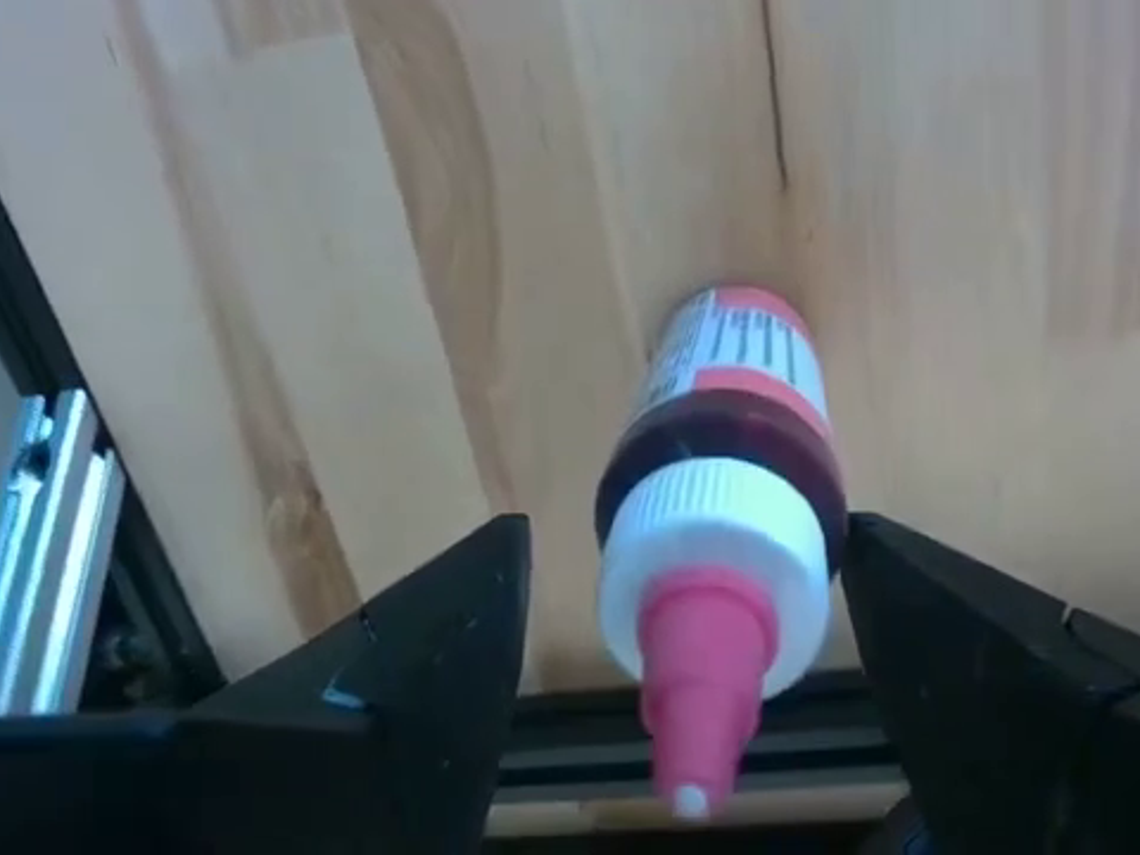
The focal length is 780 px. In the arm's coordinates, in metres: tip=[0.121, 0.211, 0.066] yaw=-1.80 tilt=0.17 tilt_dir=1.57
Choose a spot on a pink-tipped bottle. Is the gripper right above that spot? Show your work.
Pink-tipped bottle: pixel (711, 509)
Going straight down, the gripper lands at: (706, 557)
Gap right in the image ≈ 0.002 m
Gap up in the image ≈ 0.018 m
Image right, in the arm's axes = (cos(yaw), sin(yaw)) = (cos(-1.80), sin(-1.80)) = (-0.227, -0.974)
Image up, in the arm's axes = (-sin(yaw), cos(yaw)) = (0.974, -0.227)
Move = gap right * image right + gap up * image up = 0.002 * (-0.227, -0.974) + 0.018 * (0.974, -0.227) = (0.017, -0.006) m
New position = tip + move = (0.121, 0.211) + (0.017, -0.006) = (0.138, 0.205) m
Length of the move = sqrt(0.017^2 + (-0.006)^2) = 0.018 m
Lined up (within 0.02 m)? 0.018 < 0.02, so yes
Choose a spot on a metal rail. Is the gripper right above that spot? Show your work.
Metal rail: pixel (17, 571)
Going straight down, the gripper lands at: (706, 557)
Gap right in the image ≈ -0.161 m
Gap up in the image ≈ -0.042 m
Image right, in the arm's axes = (cos(yaw), sin(yaw)) = (cos(-1.80), sin(-1.80)) = (-0.227, -0.974)
Image up, in the arm's axes = (-sin(yaw), cos(yaw)) = (0.974, -0.227)
Move = gap right * image right + gap up * image up = -0.161 * (-0.227, -0.974) + (-0.042) * (0.974, -0.227) = (-0.004, 0.166) m
New position = tip + move = (0.121, 0.211) + (-0.004, 0.166) = (0.117, 0.377) m
Length of the move = sqrt((-0.004)^2 + 0.166^2) = 0.166 m
Lined up (within 0.02 m)? 0.166 >= 0.02, so no
